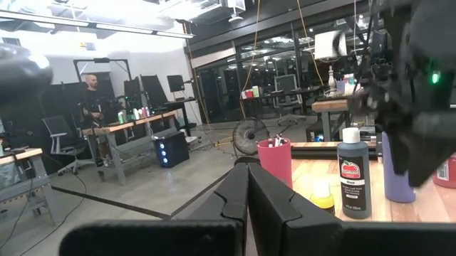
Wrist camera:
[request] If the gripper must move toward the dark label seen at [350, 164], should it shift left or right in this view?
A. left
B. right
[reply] B
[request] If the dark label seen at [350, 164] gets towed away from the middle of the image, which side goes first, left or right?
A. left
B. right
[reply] B
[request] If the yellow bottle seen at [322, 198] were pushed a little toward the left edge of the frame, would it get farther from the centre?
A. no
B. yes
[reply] A
